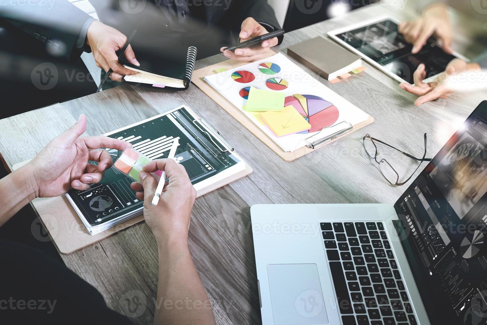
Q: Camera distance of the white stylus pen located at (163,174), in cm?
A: 62.2 cm.
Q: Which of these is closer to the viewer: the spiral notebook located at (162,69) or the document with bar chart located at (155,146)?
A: The document with bar chart.
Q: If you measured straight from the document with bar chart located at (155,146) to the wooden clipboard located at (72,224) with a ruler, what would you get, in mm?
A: 183 mm.
